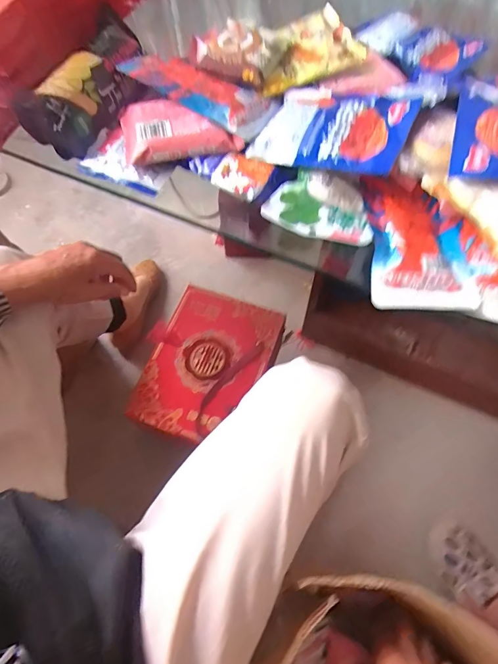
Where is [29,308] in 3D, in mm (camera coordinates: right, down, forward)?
(-247, -26, 428)

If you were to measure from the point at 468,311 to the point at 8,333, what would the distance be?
0.469 m

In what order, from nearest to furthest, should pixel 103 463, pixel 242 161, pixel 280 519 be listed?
pixel 280 519 → pixel 242 161 → pixel 103 463

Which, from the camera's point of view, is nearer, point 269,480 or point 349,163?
point 269,480

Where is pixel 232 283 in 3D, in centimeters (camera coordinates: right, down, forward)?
(-4.2, -12.2, 94.5)

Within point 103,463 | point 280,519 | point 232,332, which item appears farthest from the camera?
point 103,463

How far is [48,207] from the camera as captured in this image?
3.566 ft

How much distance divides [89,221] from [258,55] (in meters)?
0.800

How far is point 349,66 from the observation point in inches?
18.75

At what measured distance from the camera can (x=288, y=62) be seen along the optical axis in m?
0.471

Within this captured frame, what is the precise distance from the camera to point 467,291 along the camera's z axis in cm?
35.8

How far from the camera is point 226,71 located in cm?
46.9

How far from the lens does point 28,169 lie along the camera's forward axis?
3.195 feet

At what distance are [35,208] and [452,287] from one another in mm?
1126

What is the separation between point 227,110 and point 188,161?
73 millimetres

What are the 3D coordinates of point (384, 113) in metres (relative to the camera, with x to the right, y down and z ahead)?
(0.147, -0.237, 0.412)

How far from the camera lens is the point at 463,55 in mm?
527

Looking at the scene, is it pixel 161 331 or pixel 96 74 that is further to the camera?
pixel 161 331

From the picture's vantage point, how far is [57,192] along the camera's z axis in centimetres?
105.0

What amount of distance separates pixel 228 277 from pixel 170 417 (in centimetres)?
45.3

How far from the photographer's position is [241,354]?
0.640 metres

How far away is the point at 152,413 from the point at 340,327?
1.370 ft

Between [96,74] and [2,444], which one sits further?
[96,74]
